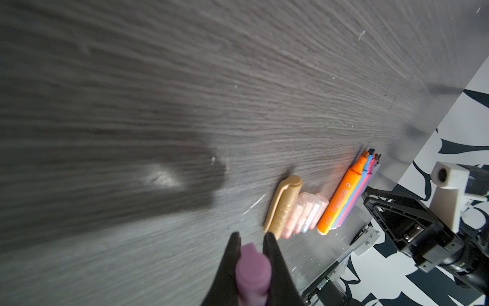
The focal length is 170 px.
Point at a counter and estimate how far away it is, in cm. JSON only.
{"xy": [238, 79], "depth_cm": 7.2}
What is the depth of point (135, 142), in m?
0.060
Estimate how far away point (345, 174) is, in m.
0.214
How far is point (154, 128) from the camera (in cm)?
6.2
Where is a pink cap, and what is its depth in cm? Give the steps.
Position in the image: (252, 267)
Edges: (235, 274), (271, 274)
Apparent size = 271 - 235 = 36 px
Real size: about 1.4 cm
Distance = focal length * real size / apparent size = 170 * 1.4 / 36 = 6.6 cm
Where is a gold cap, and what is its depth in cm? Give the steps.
Position in the image: (284, 204)
Edges: (271, 201), (291, 209)
Apparent size = sqrt((291 - 271)^2 + (209 - 201)^2) = 22 px
Real size: about 1.7 cm
Distance = focal length * real size / apparent size = 170 * 1.7 / 22 = 13.1 cm
